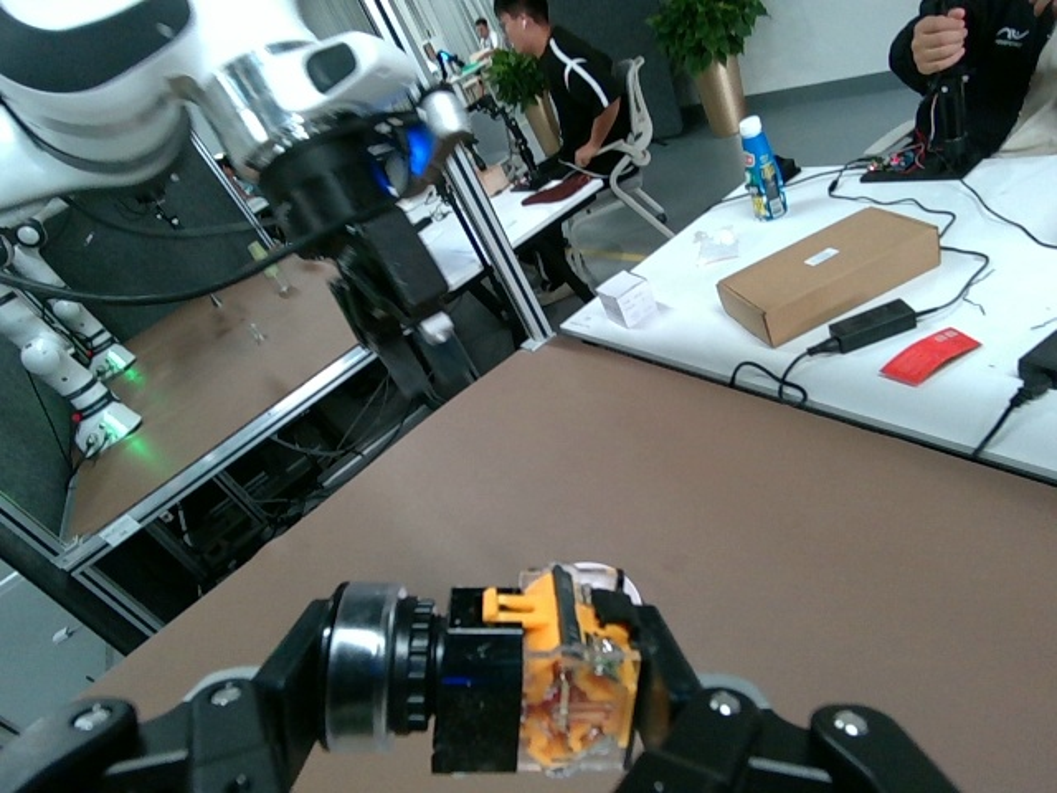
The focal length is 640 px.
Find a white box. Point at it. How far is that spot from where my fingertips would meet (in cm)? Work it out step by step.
Where the fingertips would meet: at (490, 631), depth ≈ 16.4 cm
White box: at (625, 296), depth ≈ 120.1 cm
Ahead = object depth − fingertip depth = 120.1 − 16.4 = 103.7 cm
Right of the fingertips ≈ 18.4 cm
Down from the fingertips ≈ -25.2 cm
Distance = √(ahead² + right² + down²) = √(103.7² + 18.4² + (-25.2)²) = 108.3 cm
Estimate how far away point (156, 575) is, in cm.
204.0
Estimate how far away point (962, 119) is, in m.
1.167
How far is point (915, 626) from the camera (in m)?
0.580
